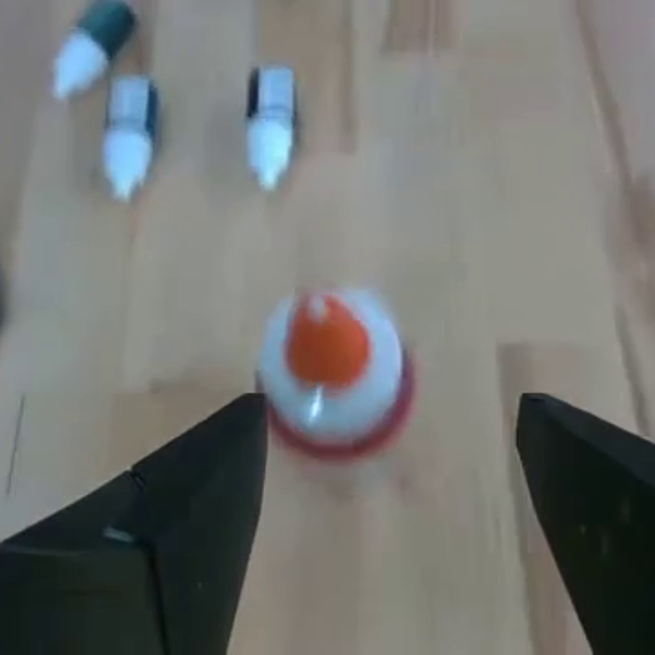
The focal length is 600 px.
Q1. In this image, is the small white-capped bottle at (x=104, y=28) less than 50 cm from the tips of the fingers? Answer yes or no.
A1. yes

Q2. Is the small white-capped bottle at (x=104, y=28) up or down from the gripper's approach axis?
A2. up

